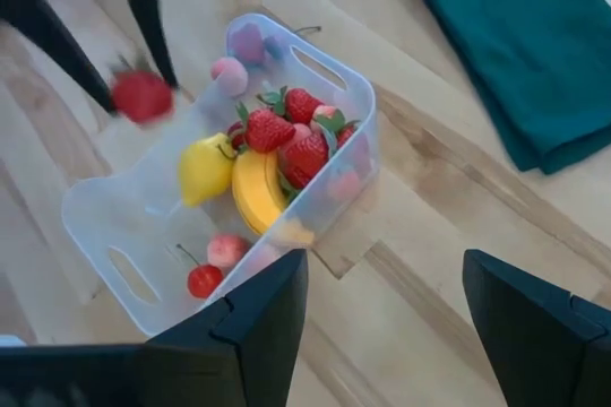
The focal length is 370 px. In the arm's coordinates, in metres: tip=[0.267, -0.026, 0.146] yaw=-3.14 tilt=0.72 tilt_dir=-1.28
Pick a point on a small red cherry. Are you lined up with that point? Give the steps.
Small red cherry: pixel (204, 280)
Spot straight below the gripper: (432, 302)
Offset right in the picture ≈ -0.163 m
Offset up in the picture ≈ 0.014 m
Picture right, in the arm's axes = (cos(yaw), sin(yaw)) = (cos(-3.14), sin(-3.14)) = (-1.000, -0.002)
Picture up, in the arm's axes = (-sin(yaw), cos(yaw)) = (0.002, -1.000)
Move = offset right × picture right + offset up × picture up = -0.163 × (-1.000, -0.002) + 0.014 × (0.002, -1.000) = (0.163, -0.014) m
New position = tip + move = (0.267, -0.026) + (0.163, -0.014) = (0.430, -0.040) m
Distance to move = √(0.163² + (-0.014)²) = 0.164 m
Lined up (within 0.02 m)? 0.164 ≥ 0.02, so no
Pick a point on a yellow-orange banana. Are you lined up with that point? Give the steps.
Yellow-orange banana: pixel (259, 189)
Spot straight below the gripper: (432, 302)
Offset right in the picture ≈ -0.118 m
Offset up in the picture ≈ 0.079 m
Picture right, in the arm's axes = (cos(yaw), sin(yaw)) = (cos(-3.14), sin(-3.14)) = (-1.000, -0.002)
Picture up, in the arm's axes = (-sin(yaw), cos(yaw)) = (0.002, -1.000)
Move = offset right × picture right + offset up × picture up = -0.118 × (-1.000, -0.002) + 0.079 × (0.002, -1.000) = (0.118, -0.079) m
New position = tip + move = (0.267, -0.026) + (0.118, -0.079) = (0.385, -0.105) m
Distance to move = √(0.118² + (-0.079)²) = 0.142 m
Lined up (within 0.02 m)? 0.142 ≥ 0.02, so no
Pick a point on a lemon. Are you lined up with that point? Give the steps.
Lemon: pixel (204, 167)
Spot straight below the gripper: (432, 302)
Offset right in the picture ≈ -0.165 m
Offset up in the picture ≈ 0.098 m
Picture right, in the arm's axes = (cos(yaw), sin(yaw)) = (cos(-3.14), sin(-3.14)) = (-1.000, -0.002)
Picture up, in the arm's axes = (-sin(yaw), cos(yaw)) = (0.002, -1.000)
Move = offset right × picture right + offset up × picture up = -0.165 × (-1.000, -0.002) + 0.098 × (0.002, -1.000) = (0.165, -0.098) m
New position = tip + move = (0.267, -0.026) + (0.165, -0.098) = (0.432, -0.124) m
Distance to move = √(0.165² + (-0.098)²) = 0.192 m
Lined up (within 0.02 m)? 0.192 ≥ 0.02, so no
